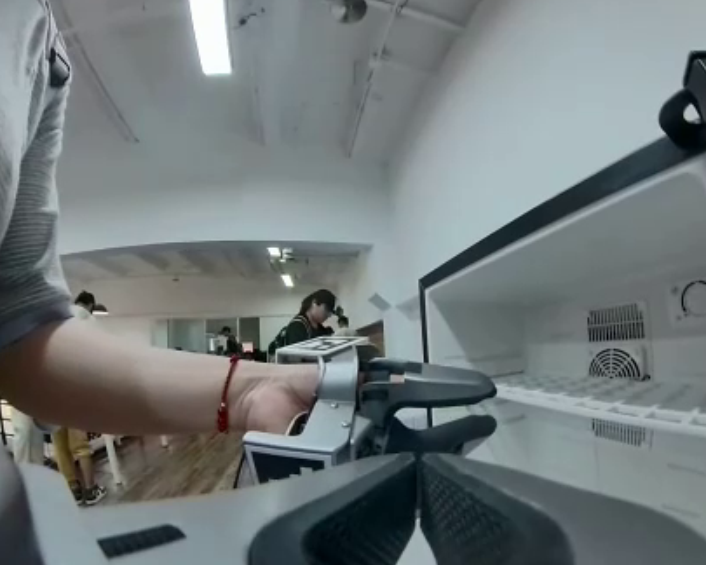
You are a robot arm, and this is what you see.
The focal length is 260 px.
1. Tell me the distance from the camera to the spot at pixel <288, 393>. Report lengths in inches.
about 7.1 in
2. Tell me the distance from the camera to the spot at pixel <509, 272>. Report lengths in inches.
about 10.8 in
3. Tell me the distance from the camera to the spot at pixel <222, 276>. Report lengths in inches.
about 172.1 in
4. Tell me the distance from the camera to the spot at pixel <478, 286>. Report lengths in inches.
about 13.3 in
